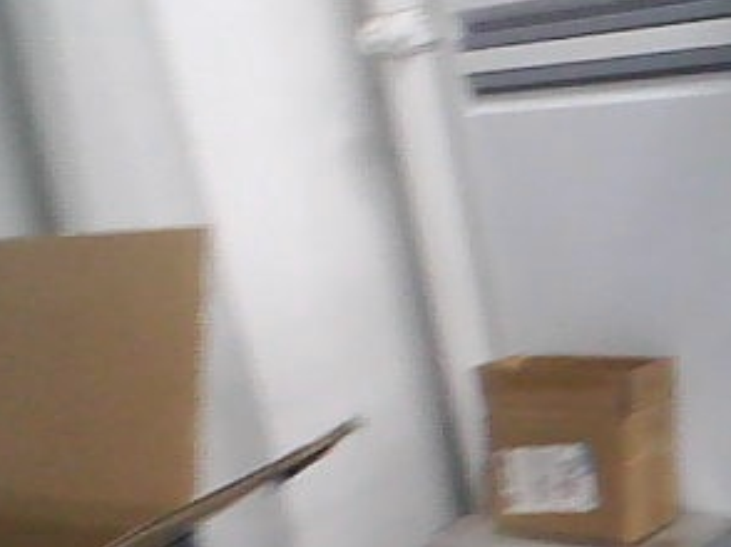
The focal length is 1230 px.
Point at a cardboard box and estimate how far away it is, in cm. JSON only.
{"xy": [580, 423], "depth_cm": 138.5}
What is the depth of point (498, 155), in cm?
146.8
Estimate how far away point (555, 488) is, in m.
1.431
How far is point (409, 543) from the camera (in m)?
1.706
